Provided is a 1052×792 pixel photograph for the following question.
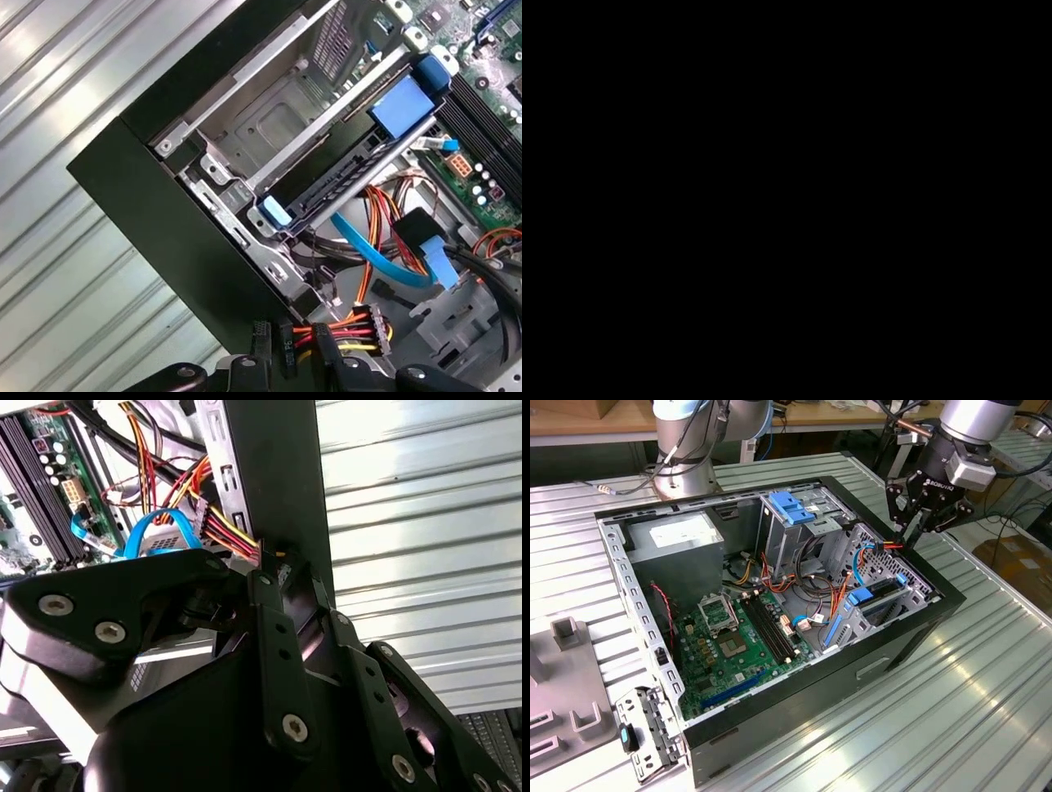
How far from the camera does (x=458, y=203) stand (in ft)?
1.080

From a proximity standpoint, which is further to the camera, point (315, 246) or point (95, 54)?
point (95, 54)

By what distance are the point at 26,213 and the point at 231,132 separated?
0.213 metres

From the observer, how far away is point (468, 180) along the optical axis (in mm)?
319

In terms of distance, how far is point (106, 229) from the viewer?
13.89 inches

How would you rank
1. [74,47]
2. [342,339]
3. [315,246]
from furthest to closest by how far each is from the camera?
[74,47], [315,246], [342,339]

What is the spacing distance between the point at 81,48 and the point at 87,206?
0.150 metres

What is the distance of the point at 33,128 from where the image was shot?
13.82 inches

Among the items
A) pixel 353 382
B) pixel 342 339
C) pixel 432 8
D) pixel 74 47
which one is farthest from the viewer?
pixel 74 47

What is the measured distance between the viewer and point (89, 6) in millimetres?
345

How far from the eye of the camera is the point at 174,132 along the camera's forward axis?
0.176 meters

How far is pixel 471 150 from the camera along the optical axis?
315 millimetres

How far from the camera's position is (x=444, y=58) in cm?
18.4

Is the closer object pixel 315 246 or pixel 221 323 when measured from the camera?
pixel 221 323

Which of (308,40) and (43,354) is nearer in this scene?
(308,40)

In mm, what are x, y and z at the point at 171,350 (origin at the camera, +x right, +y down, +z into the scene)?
(-86, 148, 350)

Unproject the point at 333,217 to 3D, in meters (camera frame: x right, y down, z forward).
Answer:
(0.047, 0.014, 0.238)

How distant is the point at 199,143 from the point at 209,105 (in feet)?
0.063

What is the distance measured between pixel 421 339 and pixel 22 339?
371 millimetres

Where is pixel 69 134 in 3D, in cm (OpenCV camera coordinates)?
(-18.3, -5.9, 35.1)

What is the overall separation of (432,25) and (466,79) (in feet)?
0.186

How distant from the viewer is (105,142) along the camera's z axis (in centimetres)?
17.1

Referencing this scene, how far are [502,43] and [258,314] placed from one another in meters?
0.326
